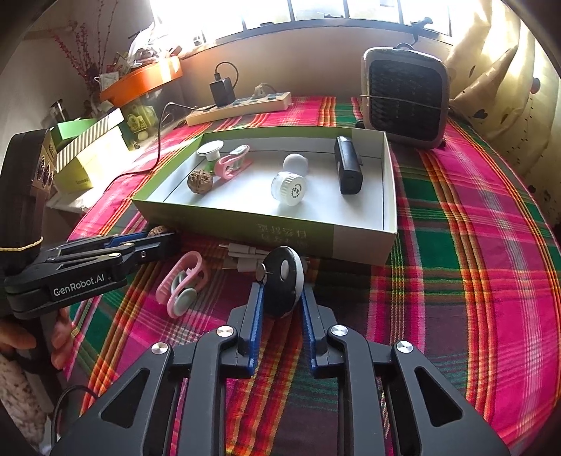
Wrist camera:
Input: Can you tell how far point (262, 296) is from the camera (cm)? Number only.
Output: 10.7
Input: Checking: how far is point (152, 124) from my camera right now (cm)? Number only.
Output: 49.0
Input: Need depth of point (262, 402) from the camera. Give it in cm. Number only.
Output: 9.4
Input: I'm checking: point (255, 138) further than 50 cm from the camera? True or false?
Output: False.
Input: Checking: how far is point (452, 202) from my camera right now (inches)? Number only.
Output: 6.4
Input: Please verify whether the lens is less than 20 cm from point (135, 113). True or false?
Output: False.
